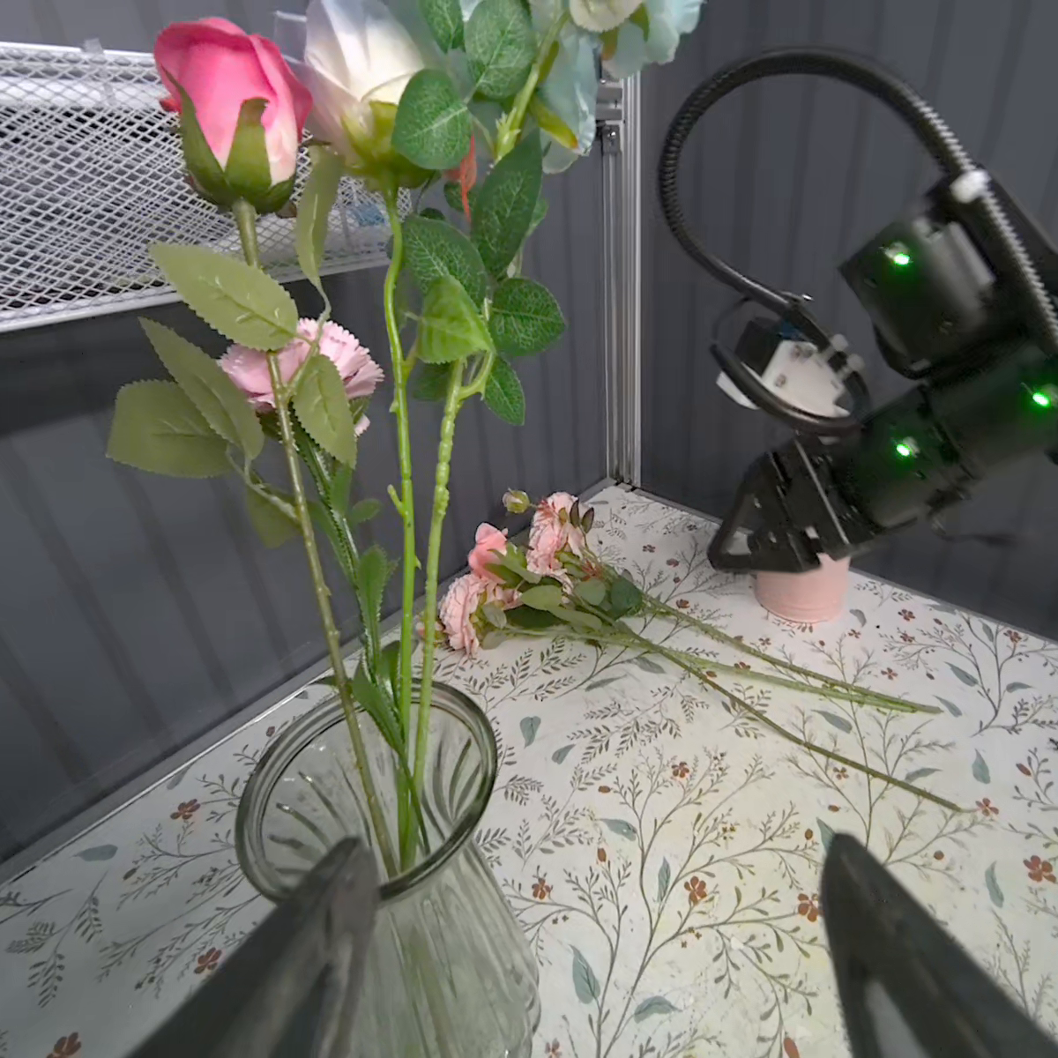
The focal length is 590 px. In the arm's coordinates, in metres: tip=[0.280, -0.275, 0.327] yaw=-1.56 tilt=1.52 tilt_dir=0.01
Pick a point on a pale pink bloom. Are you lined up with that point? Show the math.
Pale pink bloom: at (352, 361)
Spot straight below the gripper: below the image
Offset right in the image ≈ -0.106 m
Offset up in the image ≈ 0.209 m
Image right, in the arm's axes = (cos(yaw), sin(yaw)) = (cos(-1.56), sin(-1.56)) = (0.011, -1.000)
Image up, in the arm's axes = (-sin(yaw), cos(yaw)) = (1.000, 0.011)
Move = offset right × image right + offset up × image up = -0.106 × (0.011, -1.000) + 0.209 × (1.000, 0.011) = (0.208, 0.108) m
Target = tip + move = (0.280, -0.275) + (0.208, 0.108) = (0.488, -0.167) m
Distance to move = √(0.208² + 0.108²) = 0.234 m
Lined up (within 0.02 m)? 0.234 ≥ 0.02, so no
